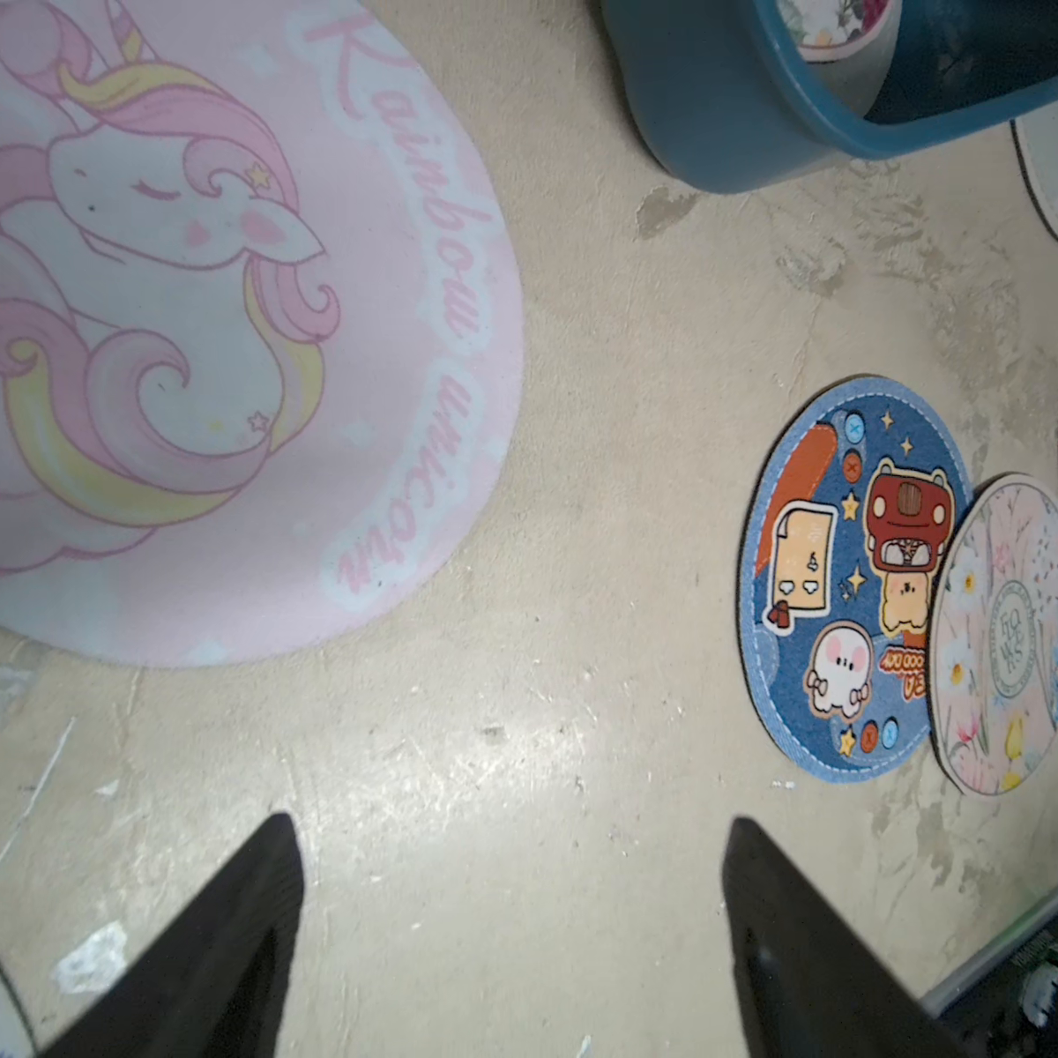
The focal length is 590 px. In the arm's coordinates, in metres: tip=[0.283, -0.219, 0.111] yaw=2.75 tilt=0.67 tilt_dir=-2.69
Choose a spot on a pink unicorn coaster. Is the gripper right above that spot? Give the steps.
Pink unicorn coaster: at (120, 321)
Spot straight below the gripper: (389, 698)
Offset right in the image ≈ -0.068 m
Offset up in the image ≈ 0.095 m
Image right, in the arm's axes = (cos(yaw), sin(yaw)) = (cos(2.75), sin(2.75)) = (-0.924, 0.382)
Image up, in the arm's axes = (-sin(yaw), cos(yaw)) = (-0.382, -0.924)
Move = offset right × image right + offset up × image up = -0.068 × (-0.924, 0.382) + 0.095 × (-0.382, -0.924) = (0.027, -0.114) m
Target = tip + move = (0.283, -0.219) + (0.027, -0.114) = (0.310, -0.333) m
Distance to move = √(0.027² + (-0.114)²) = 0.117 m
Lined up (within 0.02 m)? 0.117 ≥ 0.02, so no
